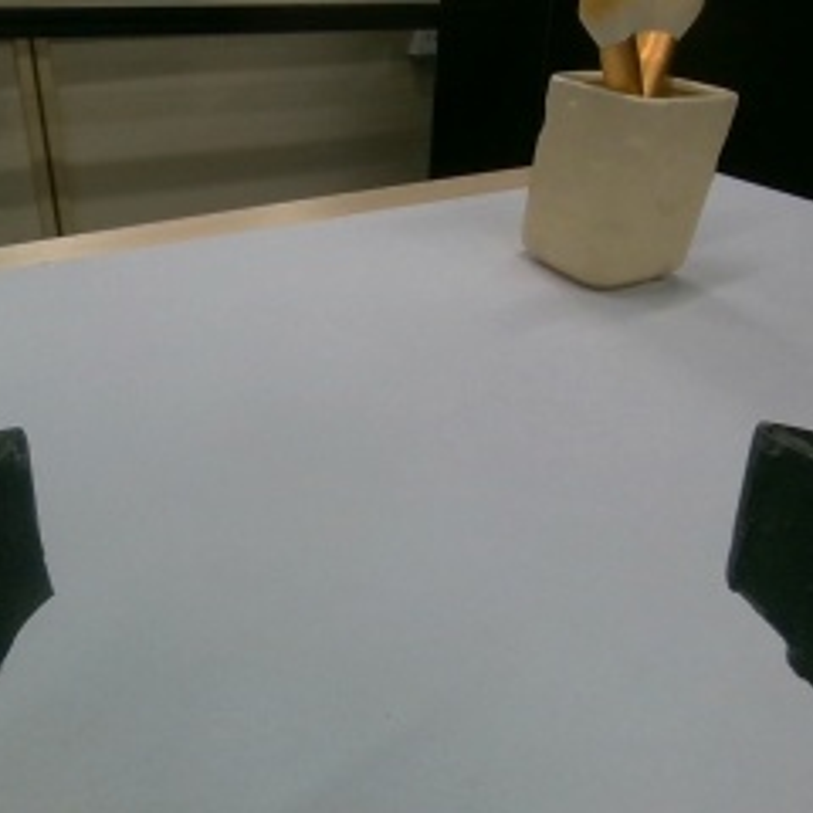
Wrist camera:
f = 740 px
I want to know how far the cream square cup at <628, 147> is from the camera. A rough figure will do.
15 inches
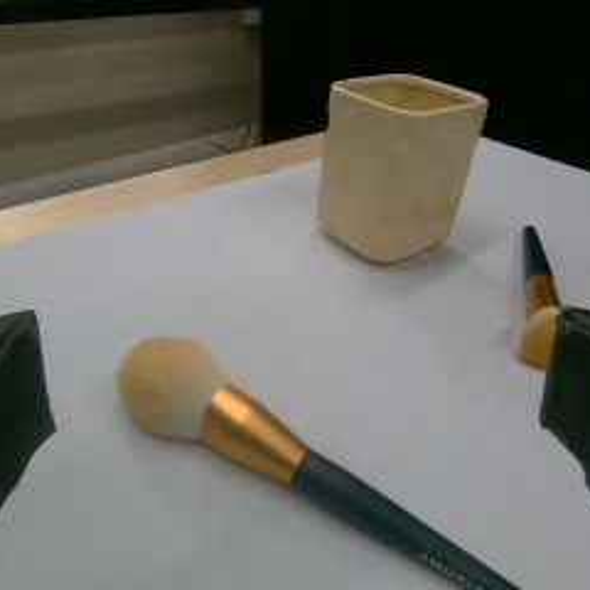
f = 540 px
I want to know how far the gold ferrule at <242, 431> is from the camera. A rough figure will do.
9 inches
